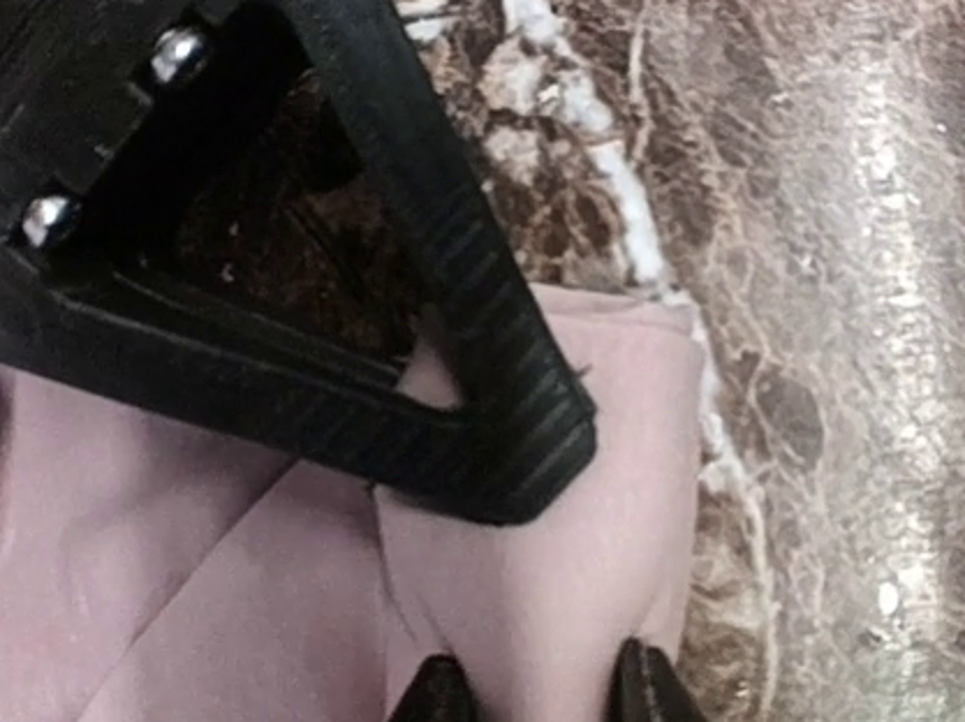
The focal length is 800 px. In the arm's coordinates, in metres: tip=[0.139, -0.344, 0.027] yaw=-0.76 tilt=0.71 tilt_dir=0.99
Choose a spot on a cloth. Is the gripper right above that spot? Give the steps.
Cloth: pixel (195, 614)
Going straight down, the gripper lands at: (548, 685)
Offset right in the picture: about -0.060 m
Offset up in the picture: about 0.004 m
Picture right, in the arm's axes = (cos(yaw), sin(yaw)) = (cos(-0.76), sin(-0.76)) = (0.725, -0.689)
Picture up, in the arm's axes = (-sin(yaw), cos(yaw)) = (0.689, 0.725)
Move = offset right * picture right + offset up * picture up = -0.060 * (0.725, -0.689) + 0.004 * (0.689, 0.725) = (-0.041, 0.044) m
Target = tip + move = (0.139, -0.344) + (-0.041, 0.044) = (0.098, -0.300) m
Distance to move = sqrt((-0.041)^2 + 0.044^2) = 0.060 m
Lined up (within 0.02 m)? 0.060 >= 0.02, so no
